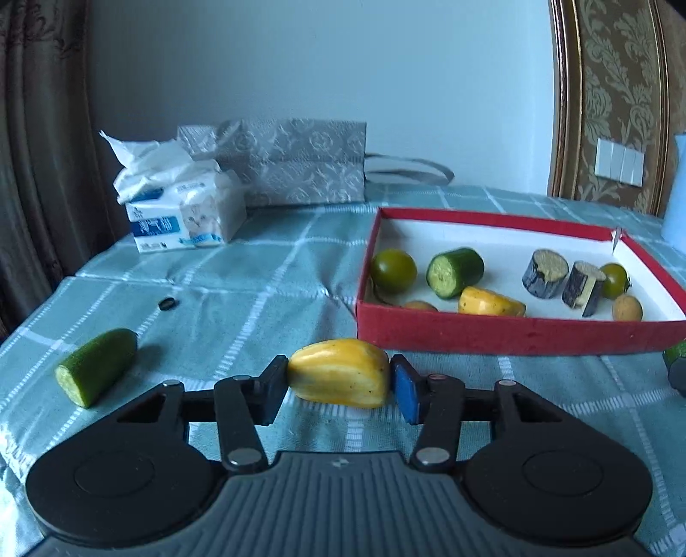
1. Which is the more distant of point 502,415 and the red box at pixel 515,334?
red box at pixel 515,334
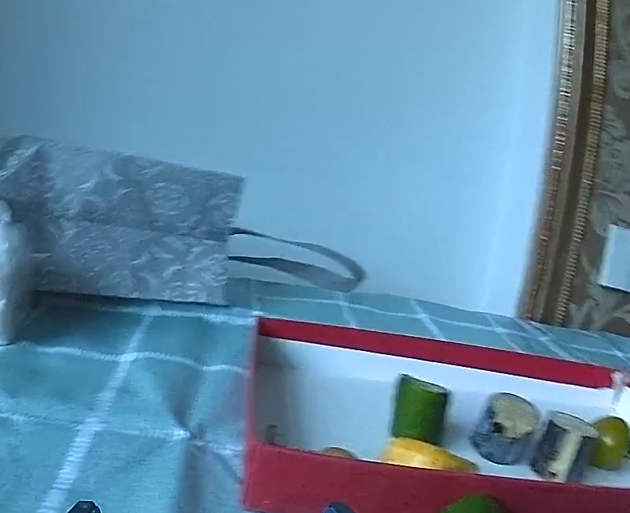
2. Which is the more distant of the grey patterned bag at pixel 132,240 and the checked green cloth at pixel 77,430?
grey patterned bag
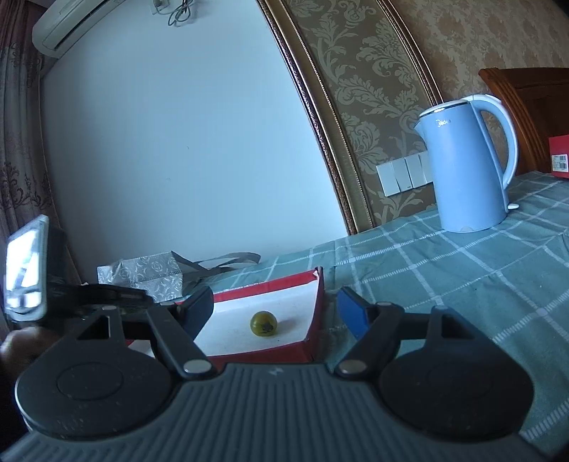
3. Which is the more distant of point 295,339 and the blue kettle at pixel 466,164?
blue kettle at pixel 466,164
